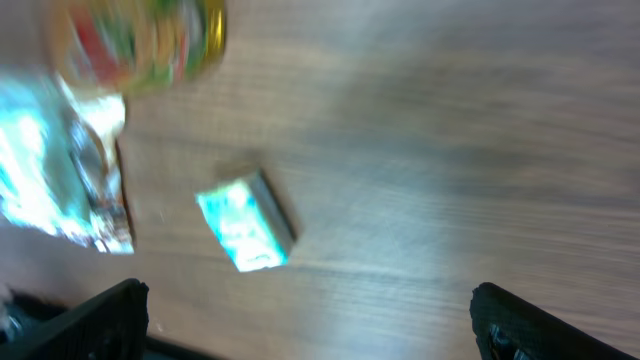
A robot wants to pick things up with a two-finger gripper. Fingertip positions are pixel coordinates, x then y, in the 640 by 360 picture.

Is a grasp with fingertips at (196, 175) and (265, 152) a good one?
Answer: No

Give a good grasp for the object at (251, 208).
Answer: [[204, 182], [272, 179]]

